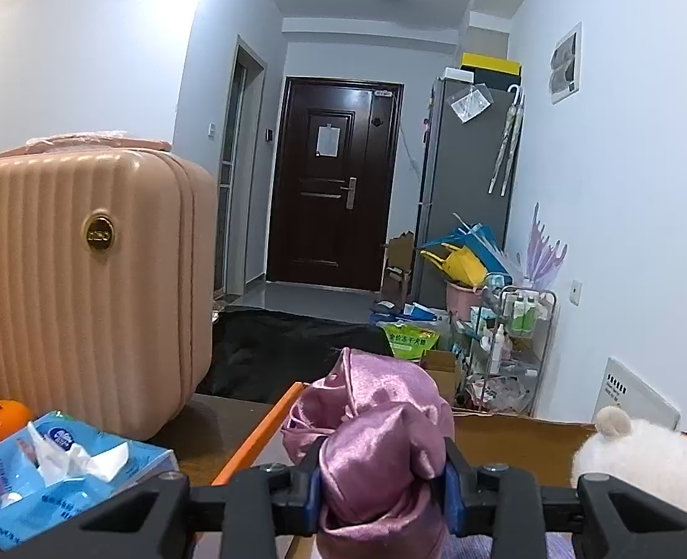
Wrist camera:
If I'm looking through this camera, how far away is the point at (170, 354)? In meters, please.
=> 0.343 m.
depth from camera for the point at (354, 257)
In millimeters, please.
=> Somewhere near 4724 mm.
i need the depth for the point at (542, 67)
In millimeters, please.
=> 2277 mm or so.
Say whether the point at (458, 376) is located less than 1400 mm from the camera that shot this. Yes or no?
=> no
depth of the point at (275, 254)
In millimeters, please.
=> About 4791 mm from the camera.
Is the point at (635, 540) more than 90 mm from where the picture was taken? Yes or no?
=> no
